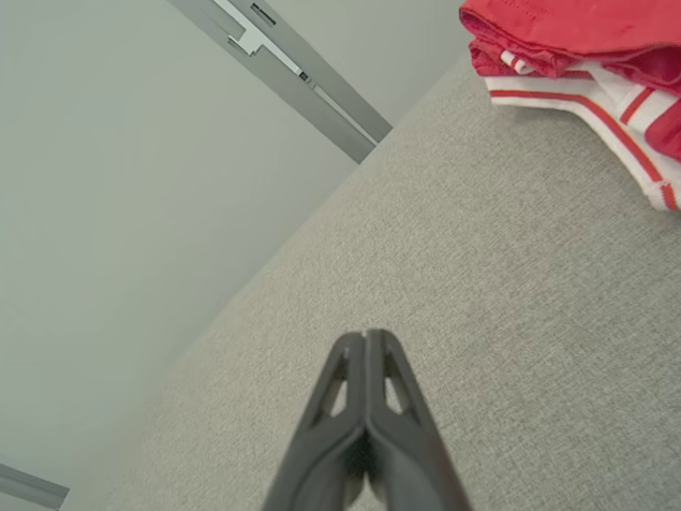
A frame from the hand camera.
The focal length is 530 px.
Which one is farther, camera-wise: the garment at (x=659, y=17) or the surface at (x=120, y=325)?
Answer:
the surface at (x=120, y=325)
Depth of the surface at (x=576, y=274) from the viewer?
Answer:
~0.214 m
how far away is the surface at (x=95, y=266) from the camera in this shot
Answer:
~0.855 m
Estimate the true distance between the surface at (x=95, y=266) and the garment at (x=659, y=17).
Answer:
~0.846 m
